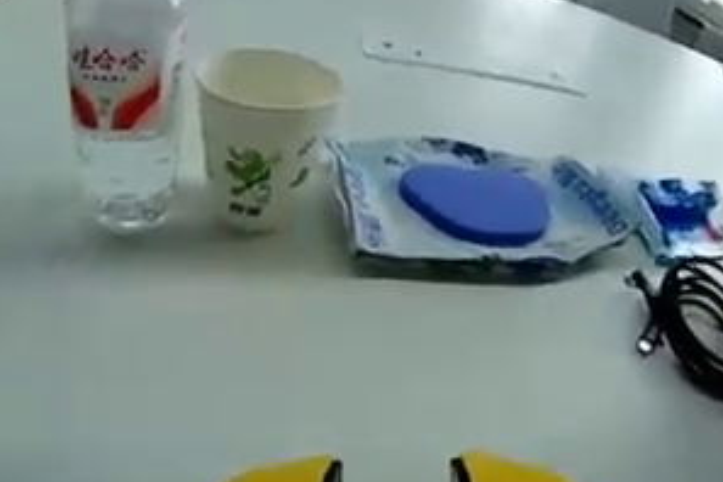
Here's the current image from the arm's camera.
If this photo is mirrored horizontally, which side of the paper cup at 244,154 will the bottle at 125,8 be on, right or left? right
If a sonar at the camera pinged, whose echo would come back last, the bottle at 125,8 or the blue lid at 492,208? the blue lid
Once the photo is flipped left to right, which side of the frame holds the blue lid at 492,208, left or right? left
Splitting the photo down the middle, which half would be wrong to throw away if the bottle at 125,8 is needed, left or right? left
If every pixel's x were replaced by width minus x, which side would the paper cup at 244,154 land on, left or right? right
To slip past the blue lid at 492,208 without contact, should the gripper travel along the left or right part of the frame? left
